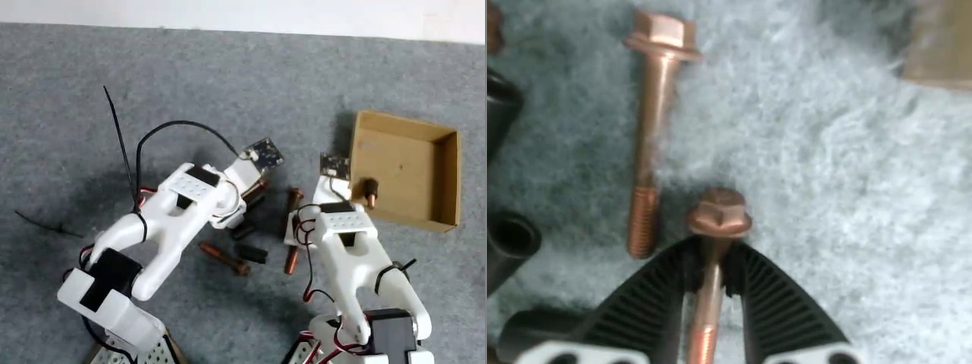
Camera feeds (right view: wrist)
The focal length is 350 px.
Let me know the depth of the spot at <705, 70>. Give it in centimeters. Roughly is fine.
About 10 cm.
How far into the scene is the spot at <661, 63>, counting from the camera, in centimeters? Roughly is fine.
About 9 cm.
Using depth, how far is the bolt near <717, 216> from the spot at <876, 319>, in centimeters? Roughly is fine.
About 7 cm.
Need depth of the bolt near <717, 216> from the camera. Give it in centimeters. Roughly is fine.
About 10 cm.
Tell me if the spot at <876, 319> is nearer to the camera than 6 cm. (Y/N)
N.
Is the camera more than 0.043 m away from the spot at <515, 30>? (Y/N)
Y.
